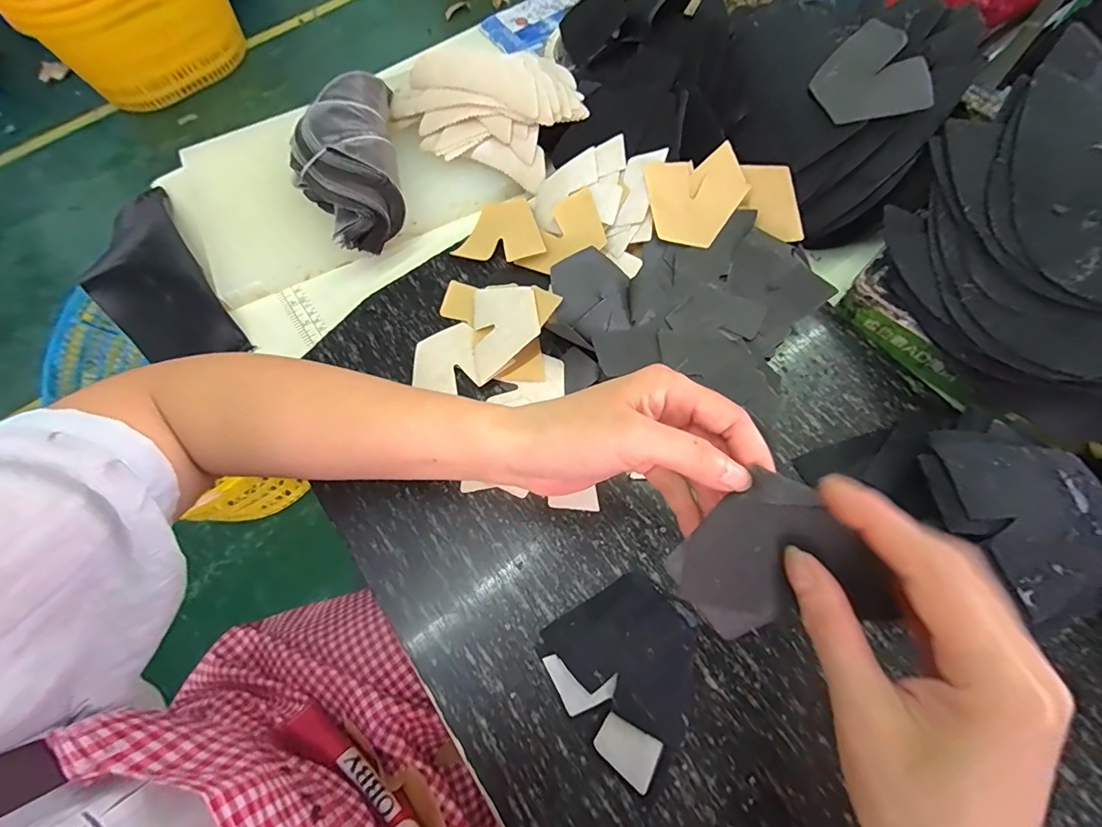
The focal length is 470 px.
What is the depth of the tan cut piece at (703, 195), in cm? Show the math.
Opposite edges: (651, 216), (749, 185)
Real size ≈ 8.2 cm
Apparent size = √((749 - 651)² + (216 - 185)²) = 103 px
Depth = focal length · real size / apparent size = 470 · 8.2 / 103 = 37.4 cm
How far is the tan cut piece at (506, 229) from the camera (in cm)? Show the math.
Opposite edges: (452, 251), (545, 251)
Real size ≈ 7.8 cm
Apparent size = 545 - 452 = 93 px
Depth = focal length · real size / apparent size = 470 · 7.8 / 93 = 39.4 cm
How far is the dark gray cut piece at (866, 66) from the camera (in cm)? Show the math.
Opposite edges: (833, 124), (923, 57)
Real size ≈ 7.8 cm
Apparent size = √((923 - 833)² + (124 - 57)²) = 112 px
Depth = focal length · real size / apparent size = 470 · 7.8 / 112 = 32.7 cm
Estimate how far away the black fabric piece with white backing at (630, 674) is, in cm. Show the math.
Opposite edges: (540, 631), (653, 778)
Real size ≈ 11.0 cm
Apparent size = √((653 - 540)² + (778 - 631)²) = 185 px
Depth = focal length · real size / apparent size = 470 · 11.0 / 185 = 27.9 cm
